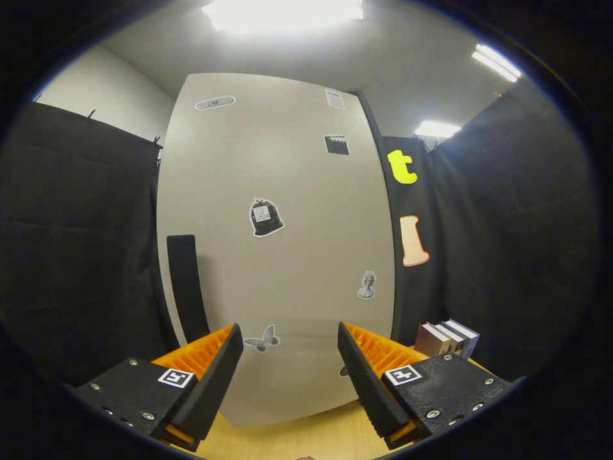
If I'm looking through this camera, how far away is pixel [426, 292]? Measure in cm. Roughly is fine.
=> 93 cm
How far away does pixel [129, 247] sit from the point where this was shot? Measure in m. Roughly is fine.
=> 0.68 m
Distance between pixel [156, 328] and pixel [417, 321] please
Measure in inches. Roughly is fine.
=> 54 in
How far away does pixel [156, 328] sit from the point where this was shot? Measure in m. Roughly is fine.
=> 0.67 m
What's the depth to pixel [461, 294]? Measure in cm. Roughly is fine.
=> 80 cm
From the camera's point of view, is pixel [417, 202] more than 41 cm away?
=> Yep
